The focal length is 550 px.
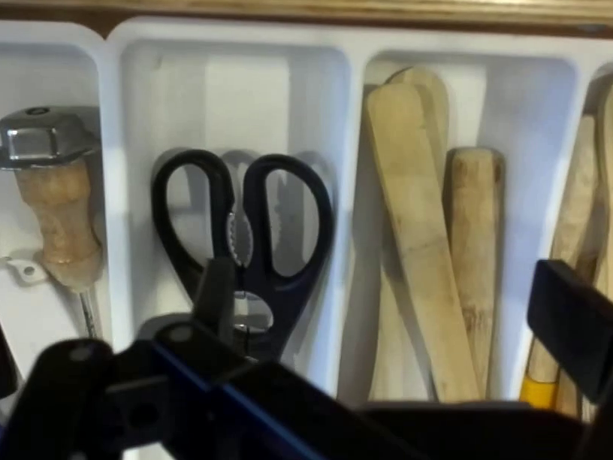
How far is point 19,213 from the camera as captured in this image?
0.247 m

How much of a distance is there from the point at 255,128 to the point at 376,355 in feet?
0.415

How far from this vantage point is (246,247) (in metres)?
0.257

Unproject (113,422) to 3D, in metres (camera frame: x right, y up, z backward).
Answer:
(-0.039, -0.039, -0.110)

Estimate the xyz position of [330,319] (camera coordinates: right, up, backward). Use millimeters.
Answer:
(11, -41, -254)

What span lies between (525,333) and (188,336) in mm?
201

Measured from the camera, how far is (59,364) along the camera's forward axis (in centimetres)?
10.1

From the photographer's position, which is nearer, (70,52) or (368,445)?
(368,445)

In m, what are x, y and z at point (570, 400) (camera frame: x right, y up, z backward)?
(0.136, -0.088, -0.295)

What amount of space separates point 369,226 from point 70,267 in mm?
140

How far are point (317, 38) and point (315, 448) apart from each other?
161 millimetres

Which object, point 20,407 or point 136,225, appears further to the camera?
point 136,225

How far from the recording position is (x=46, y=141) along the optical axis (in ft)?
0.693

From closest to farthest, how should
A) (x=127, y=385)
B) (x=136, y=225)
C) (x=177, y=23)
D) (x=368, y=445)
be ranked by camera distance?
1. (x=368, y=445)
2. (x=127, y=385)
3. (x=177, y=23)
4. (x=136, y=225)

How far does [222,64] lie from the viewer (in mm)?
241

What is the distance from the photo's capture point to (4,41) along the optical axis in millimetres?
190

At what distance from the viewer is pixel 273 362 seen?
99 mm

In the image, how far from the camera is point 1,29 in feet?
0.617

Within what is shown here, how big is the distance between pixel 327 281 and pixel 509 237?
0.293ft

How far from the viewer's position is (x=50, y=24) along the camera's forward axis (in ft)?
0.622

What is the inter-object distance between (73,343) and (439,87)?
0.201 metres

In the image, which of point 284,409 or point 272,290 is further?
point 272,290

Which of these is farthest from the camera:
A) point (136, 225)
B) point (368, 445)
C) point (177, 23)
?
point (136, 225)
